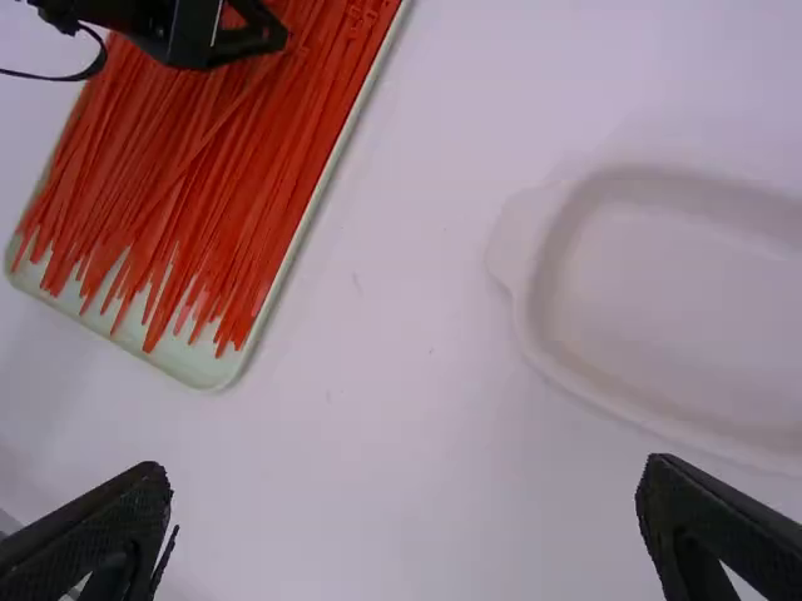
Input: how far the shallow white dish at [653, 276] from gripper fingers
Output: 26.2 centimetres
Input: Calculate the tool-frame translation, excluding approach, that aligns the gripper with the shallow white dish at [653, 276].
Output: 15.2 centimetres to the right and 4.2 centimetres down
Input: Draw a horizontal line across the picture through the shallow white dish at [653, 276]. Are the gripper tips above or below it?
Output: below
